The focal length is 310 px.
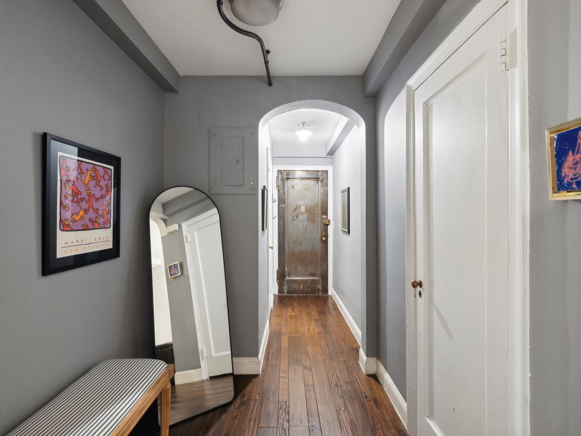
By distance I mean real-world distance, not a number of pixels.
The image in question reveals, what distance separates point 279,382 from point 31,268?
6.20 ft

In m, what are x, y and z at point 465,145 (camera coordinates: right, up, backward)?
(0.73, 0.30, -1.30)

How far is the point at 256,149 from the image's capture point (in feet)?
8.59

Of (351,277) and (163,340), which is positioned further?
(351,277)

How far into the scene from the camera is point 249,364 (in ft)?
8.52

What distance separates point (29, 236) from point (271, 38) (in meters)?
1.73

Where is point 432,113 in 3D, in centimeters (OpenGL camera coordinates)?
(73, 54, -160)

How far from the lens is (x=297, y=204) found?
531 cm

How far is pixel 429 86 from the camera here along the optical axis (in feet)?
5.28

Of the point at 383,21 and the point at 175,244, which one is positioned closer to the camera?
the point at 383,21

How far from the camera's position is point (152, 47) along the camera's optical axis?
2.07m

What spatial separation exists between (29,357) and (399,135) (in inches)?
85.8

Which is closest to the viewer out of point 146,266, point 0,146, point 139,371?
point 0,146

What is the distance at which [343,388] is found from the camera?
7.73ft

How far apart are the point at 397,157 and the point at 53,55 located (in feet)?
6.20

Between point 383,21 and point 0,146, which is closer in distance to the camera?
point 0,146

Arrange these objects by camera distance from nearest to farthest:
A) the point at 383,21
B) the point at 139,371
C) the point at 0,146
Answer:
the point at 0,146
the point at 139,371
the point at 383,21

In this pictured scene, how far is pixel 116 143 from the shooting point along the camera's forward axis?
1839 millimetres

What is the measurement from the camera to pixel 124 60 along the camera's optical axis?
1934 millimetres

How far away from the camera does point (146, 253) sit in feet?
7.35

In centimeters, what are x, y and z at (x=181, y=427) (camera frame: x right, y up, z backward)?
(-68, -130, -193)

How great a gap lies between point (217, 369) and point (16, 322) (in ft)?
4.72

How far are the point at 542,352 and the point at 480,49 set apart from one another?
41.2 inches
